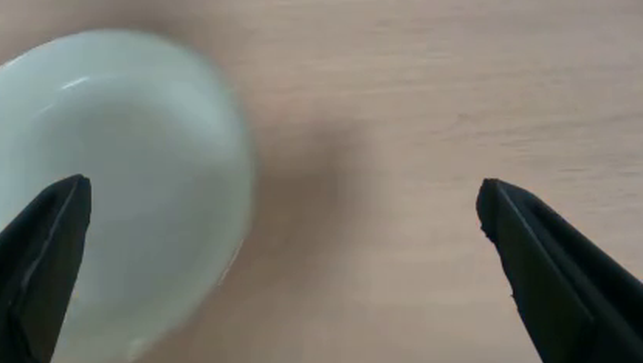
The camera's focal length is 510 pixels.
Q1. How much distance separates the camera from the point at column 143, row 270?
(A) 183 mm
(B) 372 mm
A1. (A)

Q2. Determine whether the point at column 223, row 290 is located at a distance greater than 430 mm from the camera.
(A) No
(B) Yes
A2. (A)

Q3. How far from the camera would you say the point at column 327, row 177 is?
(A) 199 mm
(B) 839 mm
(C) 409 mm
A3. (A)

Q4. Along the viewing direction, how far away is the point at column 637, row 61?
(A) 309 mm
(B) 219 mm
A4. (B)

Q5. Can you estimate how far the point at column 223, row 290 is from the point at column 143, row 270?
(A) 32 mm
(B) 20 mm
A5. (A)

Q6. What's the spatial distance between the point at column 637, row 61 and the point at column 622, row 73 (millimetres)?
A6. 9 mm

